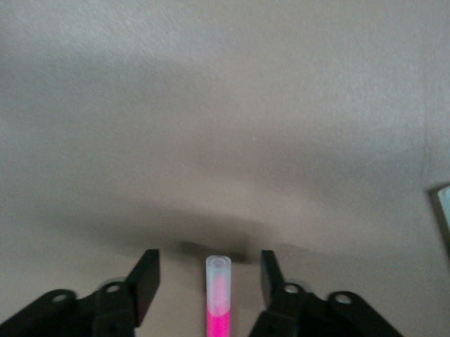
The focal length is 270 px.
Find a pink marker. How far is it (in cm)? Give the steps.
Position in the image: (218, 265)
Edges: (207, 296), (230, 296)
Span in pixels = 230 - 207 = 23 px
Actual span ≈ 1.5 cm
Depth = focal length · actual span / span in pixels = 270 · 1.5 / 23 = 17.6 cm
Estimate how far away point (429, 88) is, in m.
0.136
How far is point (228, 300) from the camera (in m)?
0.174
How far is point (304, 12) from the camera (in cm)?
13.2
